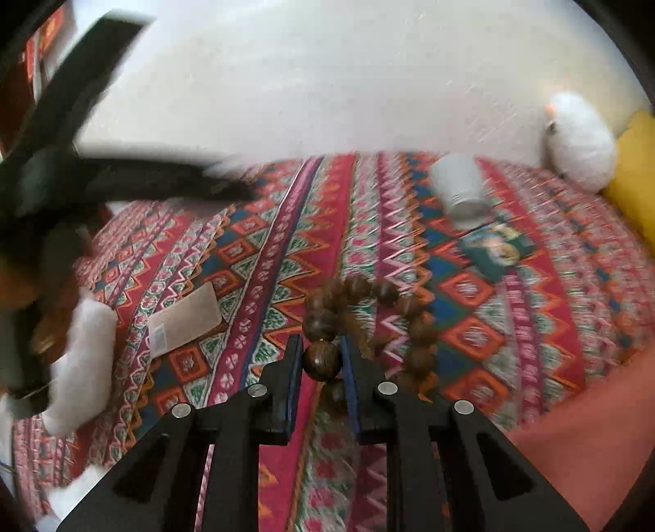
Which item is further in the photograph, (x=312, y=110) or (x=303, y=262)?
(x=312, y=110)

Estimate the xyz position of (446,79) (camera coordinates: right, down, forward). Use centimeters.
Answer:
(20.7, -33.1, 28.2)

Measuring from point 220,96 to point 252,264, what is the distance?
376 mm

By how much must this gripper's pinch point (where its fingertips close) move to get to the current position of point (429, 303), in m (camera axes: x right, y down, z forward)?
(0.083, -0.017, 0.056)

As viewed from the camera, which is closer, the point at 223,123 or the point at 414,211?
the point at 414,211

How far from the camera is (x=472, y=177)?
206mm

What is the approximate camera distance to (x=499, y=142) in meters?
0.331

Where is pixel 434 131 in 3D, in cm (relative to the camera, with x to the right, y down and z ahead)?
(19.9, -26.0, 36.0)

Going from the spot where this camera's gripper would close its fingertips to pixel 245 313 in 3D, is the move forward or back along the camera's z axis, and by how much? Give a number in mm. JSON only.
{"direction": "forward", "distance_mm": 80}

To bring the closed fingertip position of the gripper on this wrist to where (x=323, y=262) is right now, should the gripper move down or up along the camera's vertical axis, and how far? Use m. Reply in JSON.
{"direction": "up", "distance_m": 0.051}

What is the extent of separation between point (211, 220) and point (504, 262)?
1.200 feet

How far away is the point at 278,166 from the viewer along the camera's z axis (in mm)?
420

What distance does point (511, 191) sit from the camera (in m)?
0.271

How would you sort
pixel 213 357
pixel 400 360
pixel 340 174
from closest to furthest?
pixel 400 360, pixel 213 357, pixel 340 174

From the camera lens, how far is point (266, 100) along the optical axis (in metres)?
0.366

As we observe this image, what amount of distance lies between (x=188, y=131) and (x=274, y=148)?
20.7 cm

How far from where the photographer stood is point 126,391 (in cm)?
17.0

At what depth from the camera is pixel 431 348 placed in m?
0.160

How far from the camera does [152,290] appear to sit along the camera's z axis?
0.843 feet

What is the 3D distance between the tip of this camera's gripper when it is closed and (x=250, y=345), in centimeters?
8.3

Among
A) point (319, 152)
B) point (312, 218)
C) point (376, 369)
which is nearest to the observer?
point (376, 369)

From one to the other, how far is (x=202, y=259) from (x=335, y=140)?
0.314 meters

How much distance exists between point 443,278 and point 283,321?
13.9cm

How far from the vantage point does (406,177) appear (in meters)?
0.320

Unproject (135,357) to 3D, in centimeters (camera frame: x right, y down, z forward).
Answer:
(-19.0, 8.0, 19.6)

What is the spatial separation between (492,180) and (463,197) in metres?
0.172

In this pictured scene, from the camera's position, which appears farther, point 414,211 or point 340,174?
point 340,174
